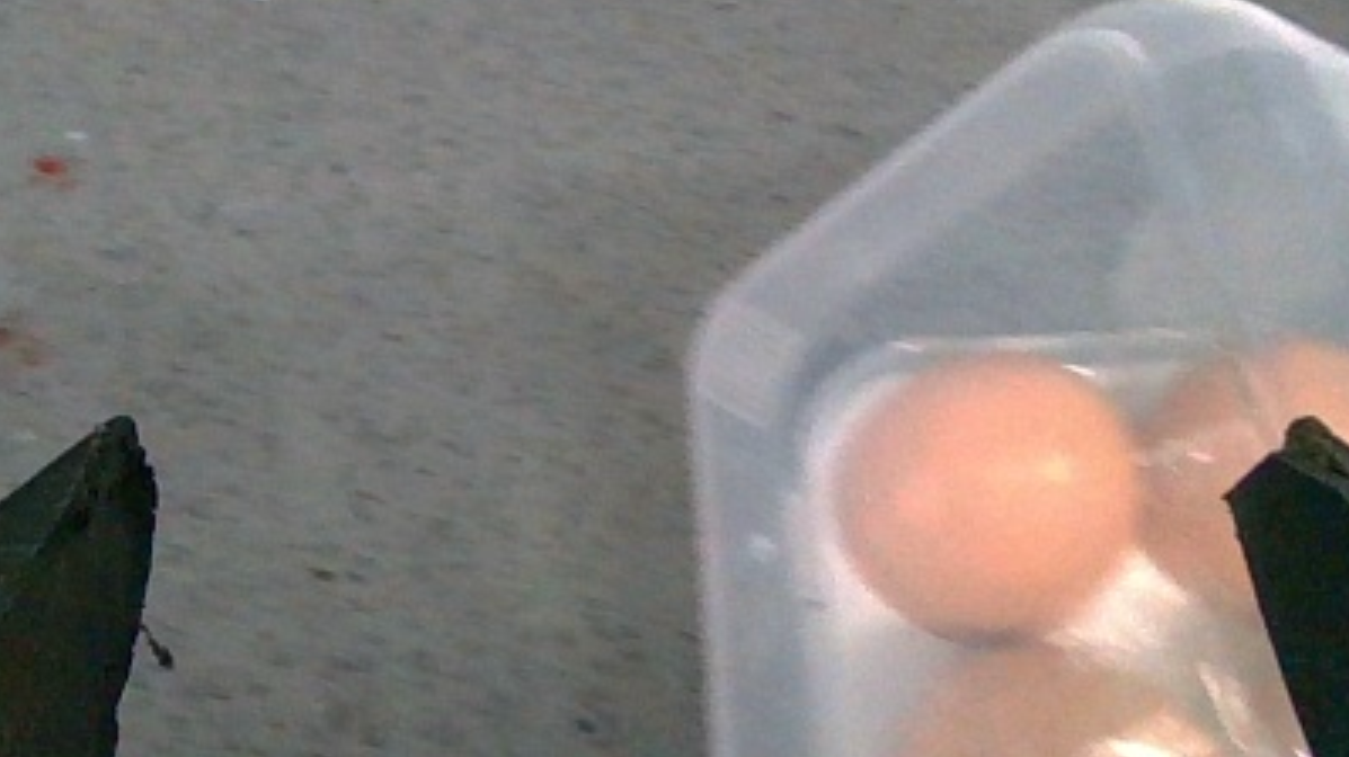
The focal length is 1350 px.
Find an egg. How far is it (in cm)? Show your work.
Pixel: (985, 495)
Endpoints: (836, 518), (1134, 475)
Apparent span = sqrt((1134 - 836)^2 + (518 - 475)^2) = 301 px
Actual span: about 4.0 cm
Distance = focal length * actual span / apparent span = 1350 * 4.0 / 301 = 17.9 cm
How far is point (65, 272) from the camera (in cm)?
28.5
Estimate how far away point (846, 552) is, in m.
0.19
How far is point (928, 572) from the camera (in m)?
0.18
